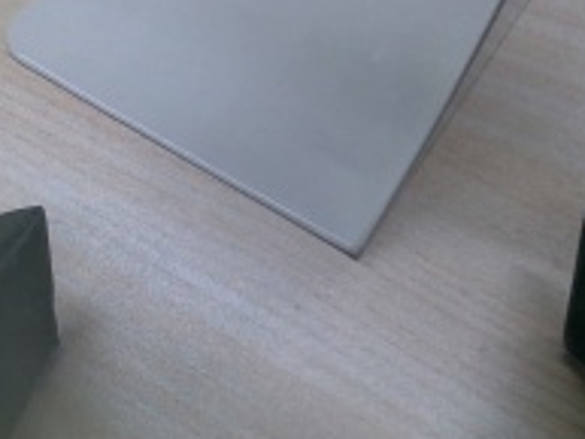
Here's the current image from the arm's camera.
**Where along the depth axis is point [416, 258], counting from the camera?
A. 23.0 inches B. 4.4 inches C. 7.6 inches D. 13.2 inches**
B

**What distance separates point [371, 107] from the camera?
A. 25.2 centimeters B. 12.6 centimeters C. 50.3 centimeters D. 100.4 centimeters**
B

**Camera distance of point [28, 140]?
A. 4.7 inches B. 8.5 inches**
A

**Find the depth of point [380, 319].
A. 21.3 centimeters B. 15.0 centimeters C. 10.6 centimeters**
C

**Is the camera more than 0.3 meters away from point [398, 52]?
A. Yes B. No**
B

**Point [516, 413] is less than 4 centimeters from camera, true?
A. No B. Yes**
A

